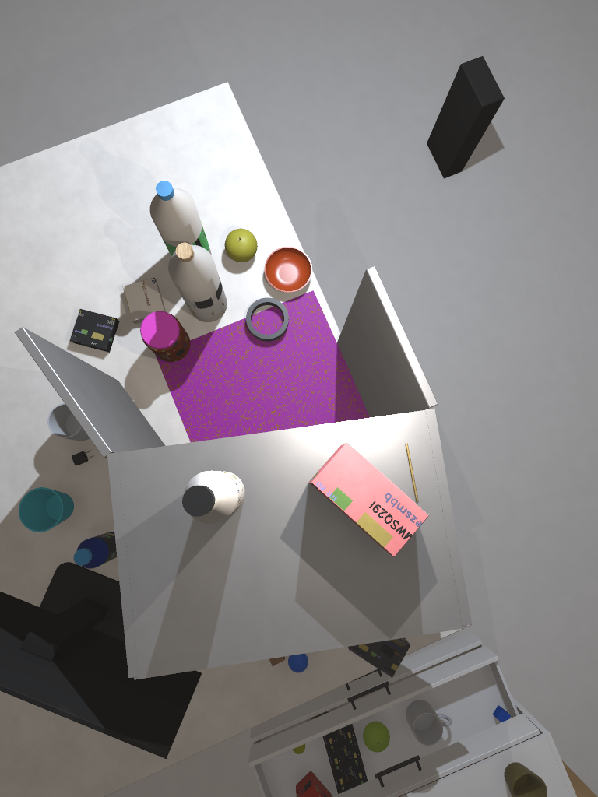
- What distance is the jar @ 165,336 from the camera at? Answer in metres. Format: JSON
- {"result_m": 1.14}
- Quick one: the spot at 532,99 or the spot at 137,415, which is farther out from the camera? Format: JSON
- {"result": "spot at 532,99"}
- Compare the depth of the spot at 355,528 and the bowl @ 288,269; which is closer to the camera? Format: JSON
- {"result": "spot at 355,528"}
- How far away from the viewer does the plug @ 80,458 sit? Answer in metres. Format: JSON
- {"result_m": 1.22}
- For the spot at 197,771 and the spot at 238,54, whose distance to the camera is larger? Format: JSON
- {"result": "spot at 238,54"}
